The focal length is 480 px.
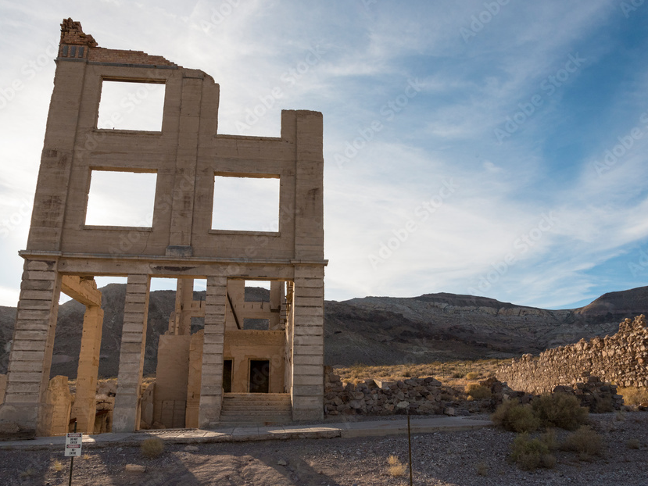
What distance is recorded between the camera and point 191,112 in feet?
54.2

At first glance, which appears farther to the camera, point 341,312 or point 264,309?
point 341,312

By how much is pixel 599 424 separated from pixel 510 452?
2882mm

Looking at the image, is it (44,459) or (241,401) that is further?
(241,401)

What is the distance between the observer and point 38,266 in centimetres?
1452

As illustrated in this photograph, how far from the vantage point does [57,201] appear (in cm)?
1520

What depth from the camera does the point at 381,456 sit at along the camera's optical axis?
1000cm

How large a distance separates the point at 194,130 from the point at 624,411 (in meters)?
15.6

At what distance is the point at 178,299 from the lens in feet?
86.0

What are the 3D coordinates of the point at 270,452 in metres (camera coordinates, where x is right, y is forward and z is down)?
(-1.18, 10.47, 4.56)

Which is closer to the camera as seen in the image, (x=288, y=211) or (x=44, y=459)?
(x=44, y=459)

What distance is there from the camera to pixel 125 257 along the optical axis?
14760 millimetres

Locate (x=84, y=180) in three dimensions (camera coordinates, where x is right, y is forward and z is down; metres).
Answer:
(-7.70, 15.49, -1.99)

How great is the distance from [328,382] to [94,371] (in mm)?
9165

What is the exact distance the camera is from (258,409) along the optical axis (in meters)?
14.7

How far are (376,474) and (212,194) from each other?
10.1 metres

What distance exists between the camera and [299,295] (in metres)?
15.1

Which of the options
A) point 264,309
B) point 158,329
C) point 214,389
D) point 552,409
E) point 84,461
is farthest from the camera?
point 158,329

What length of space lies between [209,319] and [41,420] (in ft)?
17.3

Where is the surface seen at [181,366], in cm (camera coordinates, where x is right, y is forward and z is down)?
(-595, 2012, 518)

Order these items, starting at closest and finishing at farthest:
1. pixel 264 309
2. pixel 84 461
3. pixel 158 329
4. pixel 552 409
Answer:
pixel 84 461
pixel 552 409
pixel 264 309
pixel 158 329

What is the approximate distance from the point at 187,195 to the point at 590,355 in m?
15.1

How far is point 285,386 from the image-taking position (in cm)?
1984
